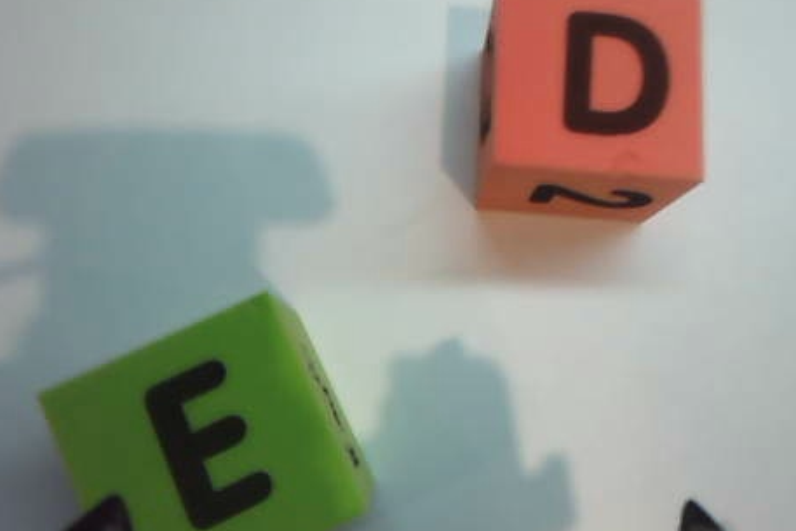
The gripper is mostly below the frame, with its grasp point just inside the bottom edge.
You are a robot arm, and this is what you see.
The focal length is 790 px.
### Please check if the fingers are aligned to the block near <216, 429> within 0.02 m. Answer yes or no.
no

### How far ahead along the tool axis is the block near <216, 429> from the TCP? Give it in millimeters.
55 mm

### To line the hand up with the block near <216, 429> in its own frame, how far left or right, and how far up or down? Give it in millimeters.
44 mm left and 37 mm down

